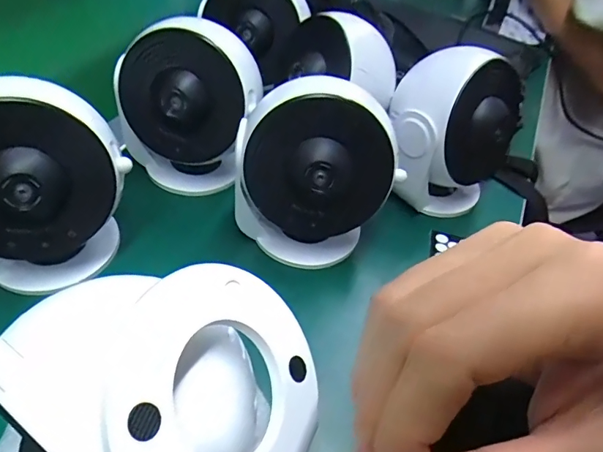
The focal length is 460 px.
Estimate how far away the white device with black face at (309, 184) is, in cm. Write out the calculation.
Edge pixels: (320, 75), (320, 268)
Actual size ≈ 13.7 cm
Apparent size = 268 − 75 = 193 px
Distance = focal length × actual size / apparent size = 460 × 13.7 / 193 = 32.7 cm
